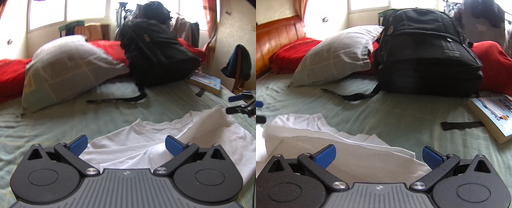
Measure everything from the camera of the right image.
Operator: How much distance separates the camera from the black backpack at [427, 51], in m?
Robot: 0.319 metres.
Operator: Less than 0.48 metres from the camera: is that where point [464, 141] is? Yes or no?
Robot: Yes.
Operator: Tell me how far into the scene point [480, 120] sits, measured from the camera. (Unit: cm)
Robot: 31.8 centimetres.
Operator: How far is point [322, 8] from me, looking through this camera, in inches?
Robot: 62.5 inches.
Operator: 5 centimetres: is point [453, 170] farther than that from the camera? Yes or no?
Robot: Yes.
